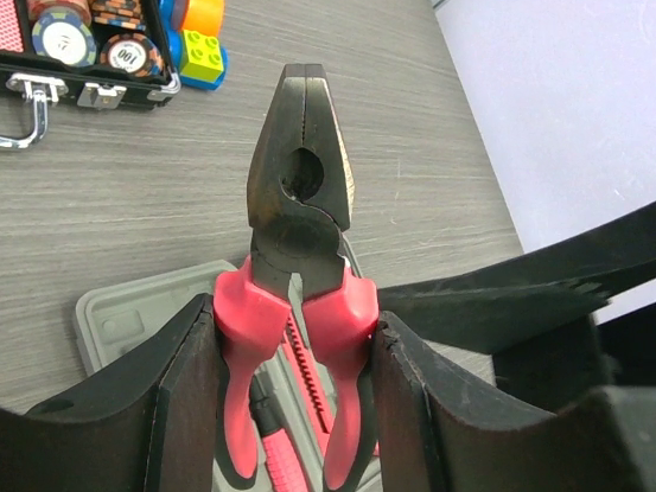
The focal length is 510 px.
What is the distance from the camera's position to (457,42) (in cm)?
86.3

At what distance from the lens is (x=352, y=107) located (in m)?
0.597

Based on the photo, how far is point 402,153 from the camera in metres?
0.632

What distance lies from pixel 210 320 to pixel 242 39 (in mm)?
451

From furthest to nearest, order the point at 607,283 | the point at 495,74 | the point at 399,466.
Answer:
1. the point at 495,74
2. the point at 607,283
3. the point at 399,466

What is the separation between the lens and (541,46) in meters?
0.769

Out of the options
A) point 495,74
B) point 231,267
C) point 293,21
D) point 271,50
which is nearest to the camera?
point 231,267

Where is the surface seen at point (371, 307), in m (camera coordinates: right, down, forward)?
(0.011, 0.016, 0.133)

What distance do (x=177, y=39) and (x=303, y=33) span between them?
206 mm

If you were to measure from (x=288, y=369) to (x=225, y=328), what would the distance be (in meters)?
0.267

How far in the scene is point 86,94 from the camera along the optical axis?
1.127ft

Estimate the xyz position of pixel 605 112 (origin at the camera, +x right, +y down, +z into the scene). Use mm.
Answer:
(381, -184, 718)

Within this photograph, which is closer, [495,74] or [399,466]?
[399,466]

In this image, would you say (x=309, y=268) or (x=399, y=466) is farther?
(x=309, y=268)

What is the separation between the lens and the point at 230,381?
5.45 inches

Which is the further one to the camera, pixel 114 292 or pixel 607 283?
pixel 114 292

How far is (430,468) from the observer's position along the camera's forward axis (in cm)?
7.3

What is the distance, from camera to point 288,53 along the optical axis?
0.552 metres

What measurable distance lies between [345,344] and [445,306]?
71 millimetres

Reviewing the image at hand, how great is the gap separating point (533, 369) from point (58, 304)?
10.72 inches

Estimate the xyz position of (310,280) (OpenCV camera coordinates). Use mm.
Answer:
(-4, 8, 126)

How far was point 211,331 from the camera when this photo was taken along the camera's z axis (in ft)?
0.398

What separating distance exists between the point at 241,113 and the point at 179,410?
42.0cm
